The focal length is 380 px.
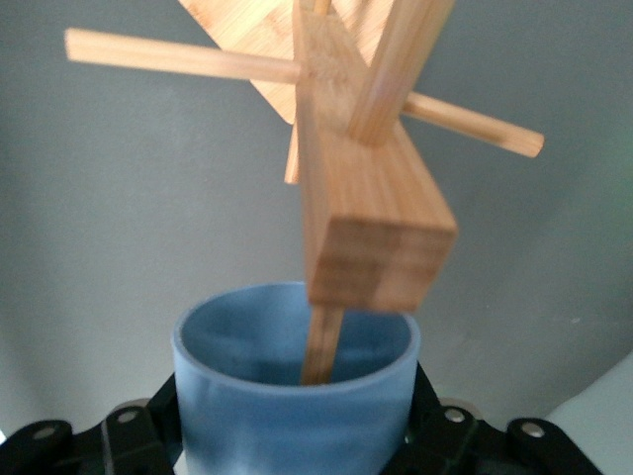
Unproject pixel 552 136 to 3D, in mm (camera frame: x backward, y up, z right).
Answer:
(-430, 117, 264)

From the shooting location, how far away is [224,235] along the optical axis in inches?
19.61

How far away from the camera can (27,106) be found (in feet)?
1.25

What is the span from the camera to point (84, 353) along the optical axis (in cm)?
64.4

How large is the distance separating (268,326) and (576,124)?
1.442 feet

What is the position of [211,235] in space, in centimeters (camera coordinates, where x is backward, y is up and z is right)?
(-49.7, 0.5, -14.0)

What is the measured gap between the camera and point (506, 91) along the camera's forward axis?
39.5cm

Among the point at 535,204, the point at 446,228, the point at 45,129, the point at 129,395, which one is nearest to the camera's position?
the point at 446,228

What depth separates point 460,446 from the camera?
95 millimetres

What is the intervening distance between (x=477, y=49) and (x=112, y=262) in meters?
0.51

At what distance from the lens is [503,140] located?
6.62 inches

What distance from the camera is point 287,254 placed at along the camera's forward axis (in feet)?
1.72

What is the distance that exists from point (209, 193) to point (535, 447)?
0.42m

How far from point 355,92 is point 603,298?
68.9 cm

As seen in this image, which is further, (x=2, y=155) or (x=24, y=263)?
(x=24, y=263)

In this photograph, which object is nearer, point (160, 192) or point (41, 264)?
point (160, 192)

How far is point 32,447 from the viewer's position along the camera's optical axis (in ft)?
0.31
